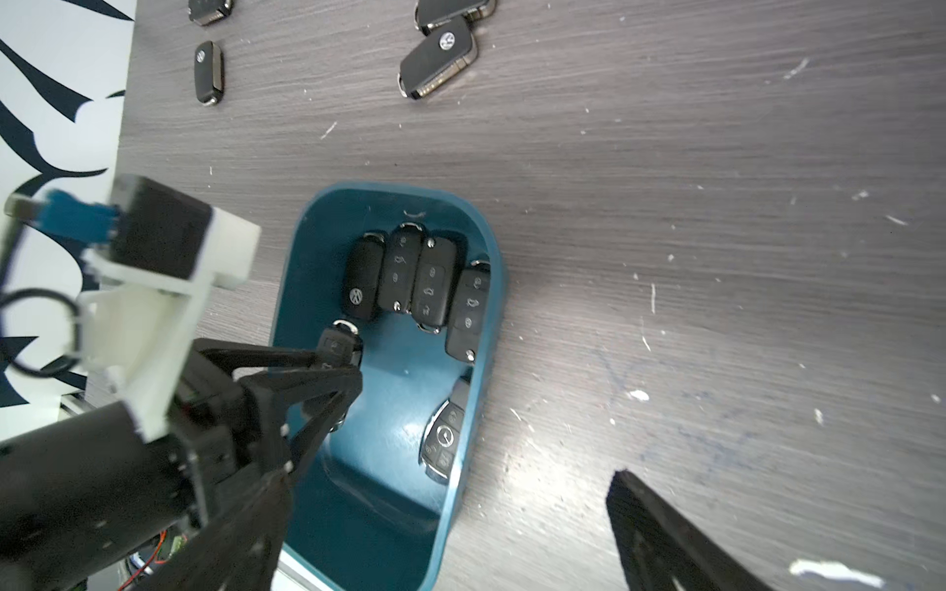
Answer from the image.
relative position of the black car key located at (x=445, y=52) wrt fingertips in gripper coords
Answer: 14 mm to the left / 132 mm up / 248 mm forward
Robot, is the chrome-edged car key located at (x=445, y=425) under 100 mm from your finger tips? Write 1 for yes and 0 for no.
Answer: 0
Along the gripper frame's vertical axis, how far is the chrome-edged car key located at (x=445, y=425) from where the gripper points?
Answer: 97 mm down
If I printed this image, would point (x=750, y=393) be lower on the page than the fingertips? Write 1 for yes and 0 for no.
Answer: 0
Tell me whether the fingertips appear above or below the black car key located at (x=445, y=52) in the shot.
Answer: below
